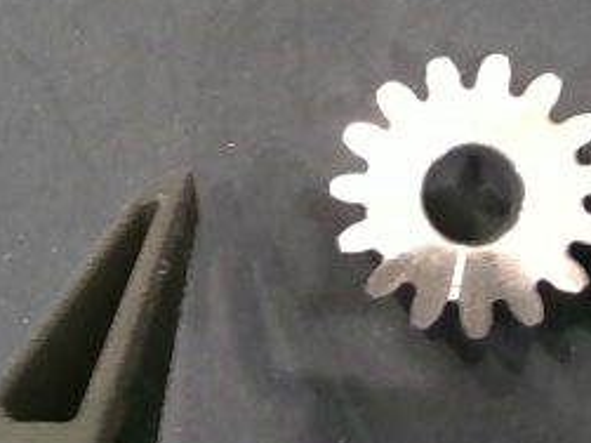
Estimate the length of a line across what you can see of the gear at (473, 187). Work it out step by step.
Actual span ≈ 3.8 cm
Edge pixels: (442, 57), (501, 300)
Span in the image = √((501 - 442)² + (300 - 57)²) = 250 px
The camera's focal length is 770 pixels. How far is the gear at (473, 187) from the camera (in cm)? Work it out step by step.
Distance from the camera = focal length · actual span / span in the image = 770 · 3.8 / 250 = 11.7 cm
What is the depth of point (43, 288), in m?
0.15
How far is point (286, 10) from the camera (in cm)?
14.3
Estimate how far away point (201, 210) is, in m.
0.15
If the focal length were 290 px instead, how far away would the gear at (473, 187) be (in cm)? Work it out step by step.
Distance from the camera = focal length · actual span / span in the image = 290 · 3.8 / 250 = 4.4 cm
